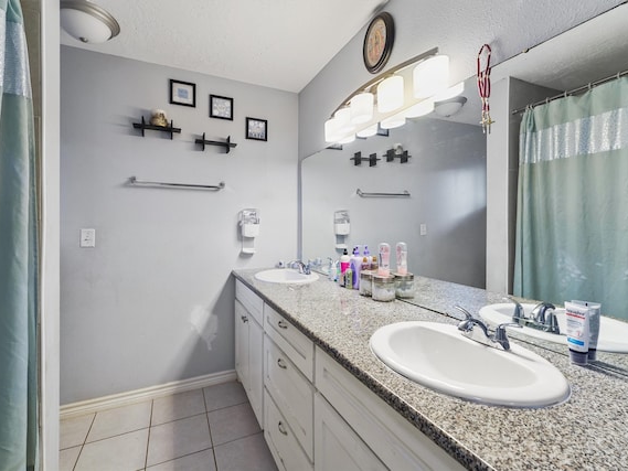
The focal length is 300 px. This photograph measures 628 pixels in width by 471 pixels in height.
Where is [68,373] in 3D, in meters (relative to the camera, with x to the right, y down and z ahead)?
(-1.58, 0.89, 1.94)

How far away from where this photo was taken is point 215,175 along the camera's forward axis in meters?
2.29

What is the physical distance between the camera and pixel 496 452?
48 cm

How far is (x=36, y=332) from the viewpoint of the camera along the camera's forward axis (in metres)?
0.90

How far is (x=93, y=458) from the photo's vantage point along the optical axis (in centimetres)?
159

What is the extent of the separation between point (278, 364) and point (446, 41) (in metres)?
1.59

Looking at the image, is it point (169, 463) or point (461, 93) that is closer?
point (461, 93)

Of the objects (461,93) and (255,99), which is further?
(255,99)

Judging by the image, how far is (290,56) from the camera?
2067 mm

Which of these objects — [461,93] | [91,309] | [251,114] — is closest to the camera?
[461,93]

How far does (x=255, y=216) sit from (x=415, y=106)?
145 centimetres

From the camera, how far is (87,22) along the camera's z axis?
63.3 inches

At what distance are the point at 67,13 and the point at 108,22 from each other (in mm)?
175

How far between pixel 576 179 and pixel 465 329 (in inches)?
21.1

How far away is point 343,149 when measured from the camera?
204 centimetres

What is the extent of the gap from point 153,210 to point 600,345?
2359mm

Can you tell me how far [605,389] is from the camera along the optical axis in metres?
0.66

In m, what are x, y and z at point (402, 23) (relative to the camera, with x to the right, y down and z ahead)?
(0.44, -1.05, 1.48)

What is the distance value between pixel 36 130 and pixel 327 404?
1.27 metres

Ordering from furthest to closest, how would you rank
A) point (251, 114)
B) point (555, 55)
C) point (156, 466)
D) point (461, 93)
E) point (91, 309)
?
1. point (251, 114)
2. point (91, 309)
3. point (156, 466)
4. point (461, 93)
5. point (555, 55)

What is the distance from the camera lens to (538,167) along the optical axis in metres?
0.92

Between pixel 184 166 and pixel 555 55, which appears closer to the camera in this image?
pixel 555 55

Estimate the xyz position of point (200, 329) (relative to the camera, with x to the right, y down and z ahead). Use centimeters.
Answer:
(-86, 71, 228)
